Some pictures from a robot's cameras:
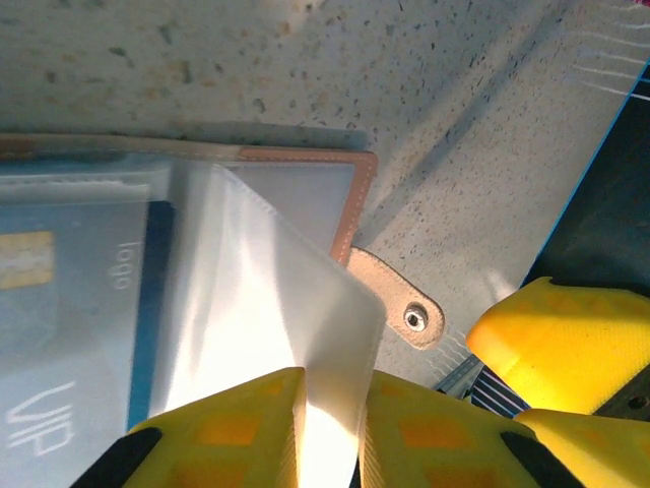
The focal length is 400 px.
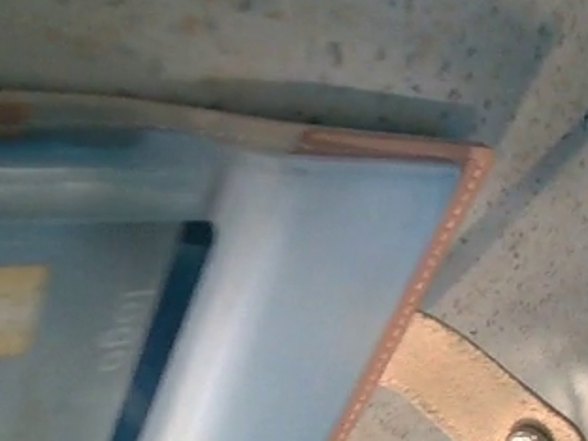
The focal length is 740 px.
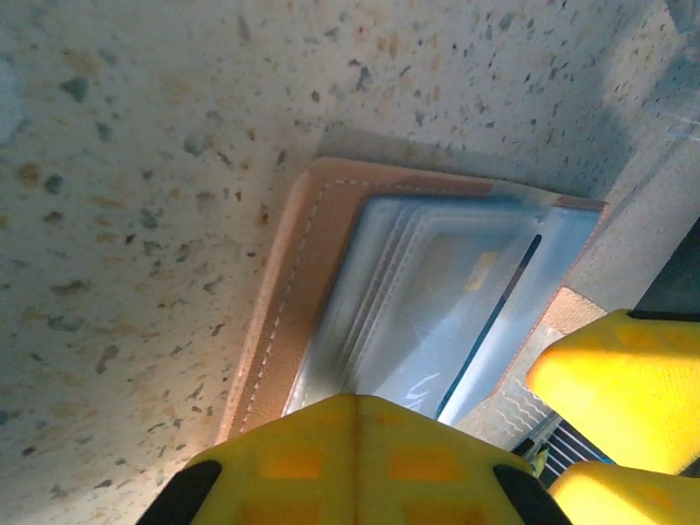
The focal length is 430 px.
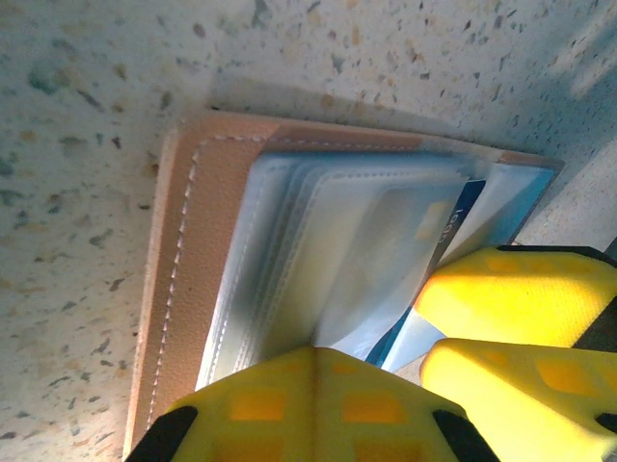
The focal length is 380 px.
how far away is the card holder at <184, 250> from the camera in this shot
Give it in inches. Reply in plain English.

Somewhere near 2.3 inches.

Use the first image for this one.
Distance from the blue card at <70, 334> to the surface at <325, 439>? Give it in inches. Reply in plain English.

approx 2.3 inches

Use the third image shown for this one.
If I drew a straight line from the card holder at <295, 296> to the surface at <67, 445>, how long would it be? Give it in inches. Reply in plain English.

1.6 inches or so.

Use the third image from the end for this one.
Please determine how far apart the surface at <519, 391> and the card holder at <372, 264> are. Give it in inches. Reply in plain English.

~2.1 inches

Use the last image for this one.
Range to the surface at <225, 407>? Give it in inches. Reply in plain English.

The depth is 2.5 inches.

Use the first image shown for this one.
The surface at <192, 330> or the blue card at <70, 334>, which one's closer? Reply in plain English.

The blue card at <70, 334> is closer.

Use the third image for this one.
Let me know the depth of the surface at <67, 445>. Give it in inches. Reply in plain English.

Roughly 2.5 inches from the viewpoint.

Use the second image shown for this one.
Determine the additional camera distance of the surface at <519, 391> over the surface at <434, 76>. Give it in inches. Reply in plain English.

Around 0.9 inches, I think.

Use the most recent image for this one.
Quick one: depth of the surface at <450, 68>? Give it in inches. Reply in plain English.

Its depth is about 3.3 inches.

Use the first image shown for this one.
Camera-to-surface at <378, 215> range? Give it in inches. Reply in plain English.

6.9 inches or so.

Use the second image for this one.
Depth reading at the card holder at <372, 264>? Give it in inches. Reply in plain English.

The card holder at <372, 264> sits about 5.1 inches away.

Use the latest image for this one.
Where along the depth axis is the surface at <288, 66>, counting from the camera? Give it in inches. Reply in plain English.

About 2.3 inches.

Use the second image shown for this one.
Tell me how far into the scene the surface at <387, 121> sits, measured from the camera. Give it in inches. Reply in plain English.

Approximately 5.1 inches.

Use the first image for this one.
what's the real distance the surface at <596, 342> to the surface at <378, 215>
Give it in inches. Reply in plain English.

About 3.6 inches, straight-line.

